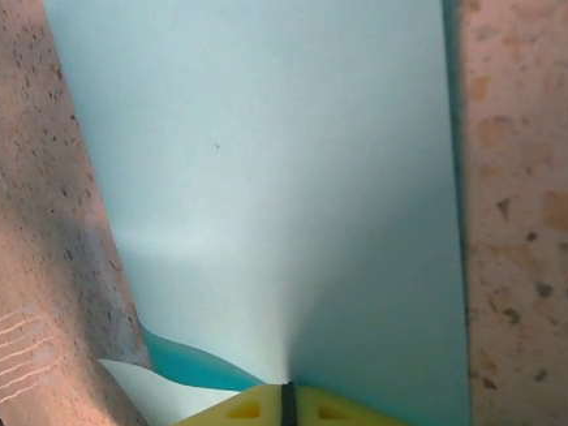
In the real scene, the surface at (227,425) and the surface at (285,104) are separated by 1.8 in, point to point.
Relative to the camera, the surface at (275,315) sits at a depth of 3.6 in.
As the crow flies, the surface at (312,306) to the surface at (292,226) is 0.5 in.
The distance between the camera and the surface at (312,306) comes out to 3.3 in.
